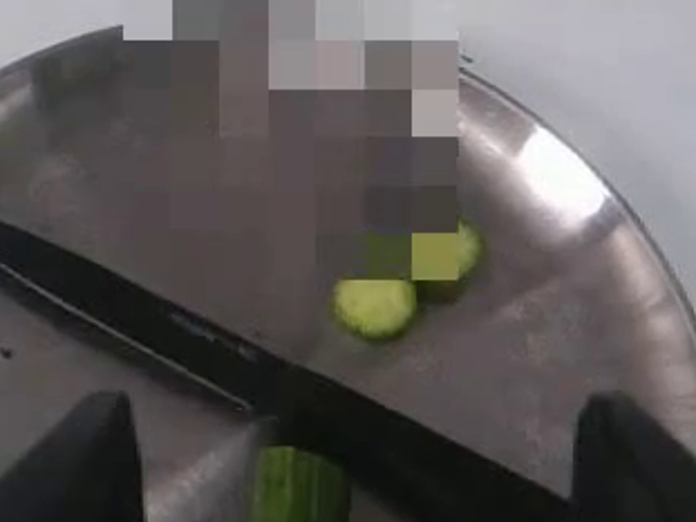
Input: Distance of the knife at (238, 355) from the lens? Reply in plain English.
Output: Relative to the camera, the knife at (238, 355) sits at a depth of 321 mm.
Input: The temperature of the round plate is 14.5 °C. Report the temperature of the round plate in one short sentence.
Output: The round plate is at 14.5 °C.
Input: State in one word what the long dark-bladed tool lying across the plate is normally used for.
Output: Cutting
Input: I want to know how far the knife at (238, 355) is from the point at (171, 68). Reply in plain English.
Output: The 3D distance between the knife at (238, 355) and the point at (171, 68) comes to 107 mm.
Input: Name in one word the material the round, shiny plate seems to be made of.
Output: Metal
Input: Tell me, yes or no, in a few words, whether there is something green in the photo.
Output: Yes, there is.
